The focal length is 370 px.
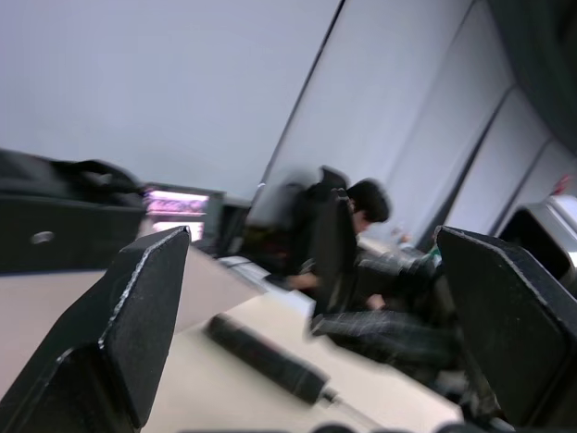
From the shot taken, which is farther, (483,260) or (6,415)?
(483,260)

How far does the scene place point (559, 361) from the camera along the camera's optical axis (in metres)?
0.061

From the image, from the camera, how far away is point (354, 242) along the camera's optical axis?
176 mm

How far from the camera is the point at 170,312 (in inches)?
3.45

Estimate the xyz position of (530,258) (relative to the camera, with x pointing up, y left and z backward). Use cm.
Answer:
(-0.9, -5.1, -7.7)

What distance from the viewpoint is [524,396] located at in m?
0.069

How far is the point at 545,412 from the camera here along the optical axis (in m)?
0.065

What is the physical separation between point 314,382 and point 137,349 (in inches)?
16.72

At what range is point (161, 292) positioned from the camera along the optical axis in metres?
0.082

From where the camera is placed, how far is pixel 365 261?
0.592 feet

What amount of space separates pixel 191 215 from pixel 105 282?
1.026m

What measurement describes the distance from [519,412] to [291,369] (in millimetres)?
420

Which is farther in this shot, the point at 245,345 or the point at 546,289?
the point at 245,345

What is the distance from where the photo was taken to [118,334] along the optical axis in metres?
0.061

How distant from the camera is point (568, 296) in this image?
0.067m

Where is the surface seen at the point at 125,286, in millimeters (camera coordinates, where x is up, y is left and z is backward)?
(-13, 30, -67)

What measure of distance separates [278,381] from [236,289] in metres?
0.260

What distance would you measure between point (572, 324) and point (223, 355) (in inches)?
17.90

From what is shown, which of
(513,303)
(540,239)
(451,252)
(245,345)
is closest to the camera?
(513,303)

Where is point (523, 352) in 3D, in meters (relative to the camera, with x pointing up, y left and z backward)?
(-0.026, -0.045, -0.069)

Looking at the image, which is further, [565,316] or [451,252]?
[451,252]

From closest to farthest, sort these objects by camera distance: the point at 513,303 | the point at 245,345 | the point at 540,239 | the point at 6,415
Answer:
the point at 6,415 < the point at 513,303 < the point at 540,239 < the point at 245,345

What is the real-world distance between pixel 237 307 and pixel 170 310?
544 millimetres
